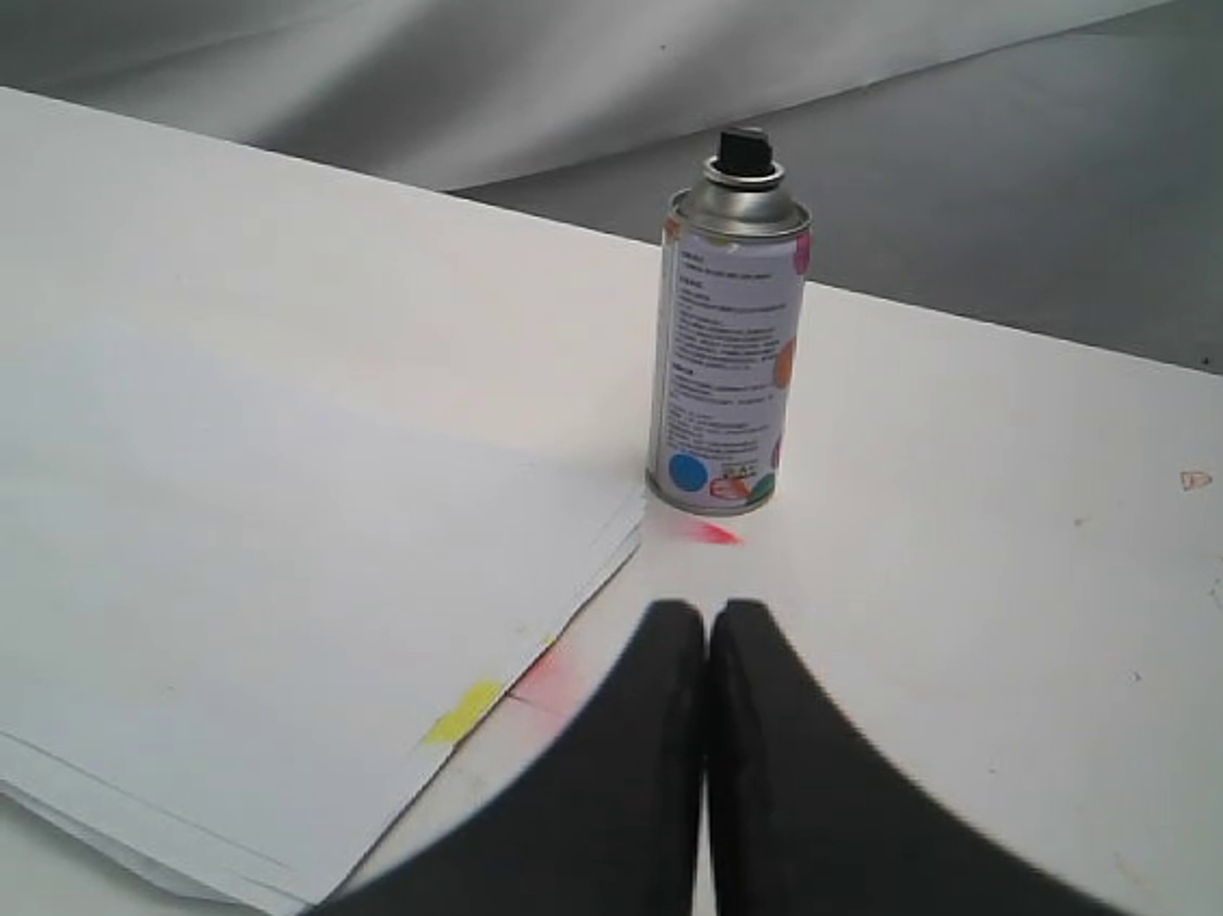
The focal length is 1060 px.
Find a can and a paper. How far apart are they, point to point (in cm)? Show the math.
Can: at (730, 354), depth ≈ 42.7 cm
Paper: at (262, 587), depth ≈ 40.1 cm
Gap in the image plane ≈ 19.7 cm
Depth gap = 42.7 - 40.1 = 2.6 cm
Straight-line distance = sqrt(gap in the image plane^2 + depth gap^2) = sqrt(19.7^2 + 2.6^2) = 19.9 cm
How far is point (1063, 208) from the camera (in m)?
0.894
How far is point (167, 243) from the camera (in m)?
0.667
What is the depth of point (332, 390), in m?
0.531
